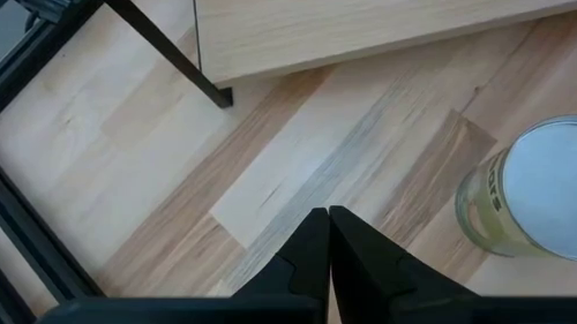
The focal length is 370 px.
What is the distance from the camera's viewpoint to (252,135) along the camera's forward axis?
30.7 centimetres

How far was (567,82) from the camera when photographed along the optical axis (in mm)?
271

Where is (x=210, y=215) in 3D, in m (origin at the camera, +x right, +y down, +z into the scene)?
(-0.062, 0.042, 0.299)

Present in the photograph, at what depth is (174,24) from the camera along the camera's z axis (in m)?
0.34

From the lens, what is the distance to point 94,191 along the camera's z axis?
0.32m

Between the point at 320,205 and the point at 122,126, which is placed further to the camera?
the point at 122,126

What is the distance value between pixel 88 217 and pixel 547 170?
329mm

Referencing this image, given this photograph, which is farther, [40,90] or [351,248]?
[40,90]

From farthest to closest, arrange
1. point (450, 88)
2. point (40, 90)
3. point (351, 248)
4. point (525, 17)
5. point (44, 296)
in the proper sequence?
point (40, 90) > point (44, 296) > point (450, 88) > point (525, 17) > point (351, 248)

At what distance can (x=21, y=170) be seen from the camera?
340mm

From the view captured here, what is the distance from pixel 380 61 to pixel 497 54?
8.9cm

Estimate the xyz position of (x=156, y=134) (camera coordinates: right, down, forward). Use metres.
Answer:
(-0.114, -0.024, 0.323)

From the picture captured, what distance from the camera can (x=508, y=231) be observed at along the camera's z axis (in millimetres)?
186

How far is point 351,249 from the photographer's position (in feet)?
0.25

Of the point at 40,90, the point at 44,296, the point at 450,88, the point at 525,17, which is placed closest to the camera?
the point at 525,17

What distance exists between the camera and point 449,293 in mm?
59

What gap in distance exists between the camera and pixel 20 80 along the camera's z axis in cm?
35.4

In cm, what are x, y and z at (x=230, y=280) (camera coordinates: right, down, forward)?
(-4.4, 9.0, 28.5)

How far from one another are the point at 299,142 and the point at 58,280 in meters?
0.22

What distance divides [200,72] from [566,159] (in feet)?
0.70

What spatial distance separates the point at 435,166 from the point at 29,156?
0.35 meters

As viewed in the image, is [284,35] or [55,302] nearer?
[284,35]

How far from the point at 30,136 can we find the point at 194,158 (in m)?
0.17
